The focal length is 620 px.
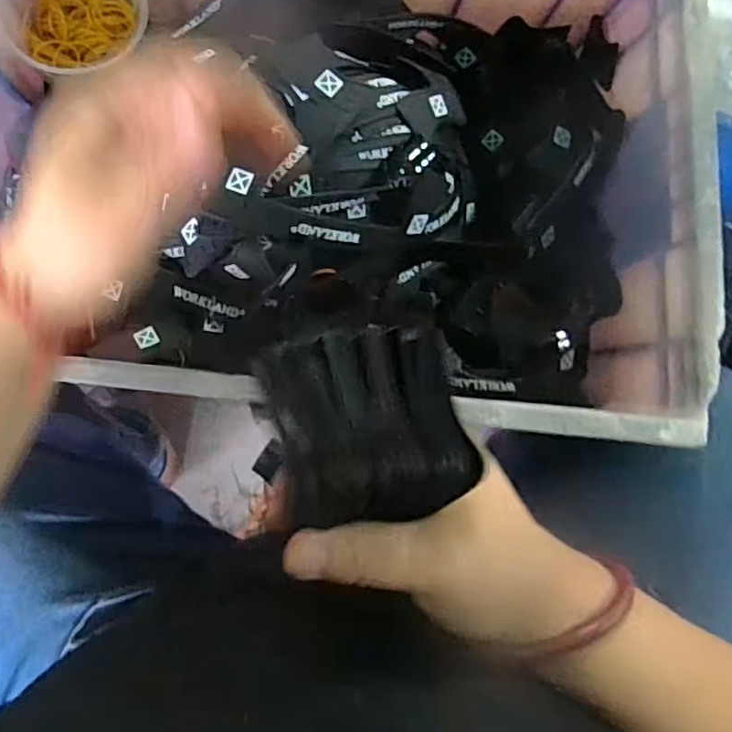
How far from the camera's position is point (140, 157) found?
194mm

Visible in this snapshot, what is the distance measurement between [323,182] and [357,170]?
26 mm

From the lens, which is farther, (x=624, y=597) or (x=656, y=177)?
(x=656, y=177)

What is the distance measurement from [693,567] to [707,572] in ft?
0.037

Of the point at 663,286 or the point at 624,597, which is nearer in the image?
the point at 624,597

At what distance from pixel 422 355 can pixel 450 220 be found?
0.876 feet

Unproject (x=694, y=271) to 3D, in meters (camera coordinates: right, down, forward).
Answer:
(0.196, -0.064, 0.421)

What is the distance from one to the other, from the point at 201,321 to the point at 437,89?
0.241 metres

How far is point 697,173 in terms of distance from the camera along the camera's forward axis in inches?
16.58

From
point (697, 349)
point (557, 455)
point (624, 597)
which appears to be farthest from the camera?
point (557, 455)

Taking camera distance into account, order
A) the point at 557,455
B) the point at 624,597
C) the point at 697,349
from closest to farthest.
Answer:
the point at 624,597, the point at 697,349, the point at 557,455

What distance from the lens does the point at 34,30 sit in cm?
43.1

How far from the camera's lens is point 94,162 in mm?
194

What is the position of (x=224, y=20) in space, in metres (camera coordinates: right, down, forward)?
(-0.120, -0.296, 0.481)

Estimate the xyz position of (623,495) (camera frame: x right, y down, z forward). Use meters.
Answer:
(0.168, 0.081, 0.481)

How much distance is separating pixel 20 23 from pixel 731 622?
0.668m

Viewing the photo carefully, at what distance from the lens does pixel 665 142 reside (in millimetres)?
447

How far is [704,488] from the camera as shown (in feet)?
1.586

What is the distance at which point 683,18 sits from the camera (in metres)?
0.430

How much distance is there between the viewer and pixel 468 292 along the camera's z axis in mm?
476

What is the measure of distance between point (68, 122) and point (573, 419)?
0.319m

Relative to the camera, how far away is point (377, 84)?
415mm

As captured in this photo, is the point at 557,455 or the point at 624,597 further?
the point at 557,455
